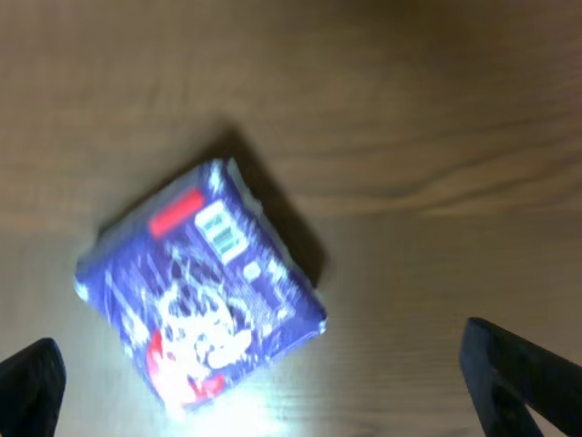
Is the purple pack still farther away than 0.08 meters along the line the tool tip is pointing? (Y/N)
Y
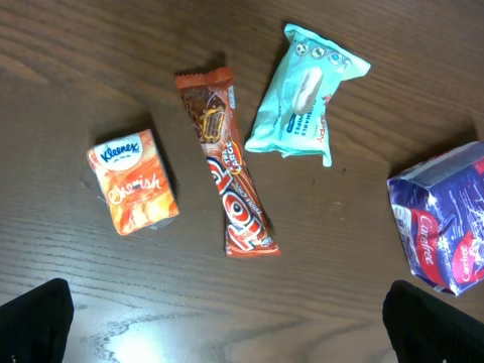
Is the teal packet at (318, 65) still farther away than 0.36 meters along the line the tool tip is pointing? (Y/N)
N
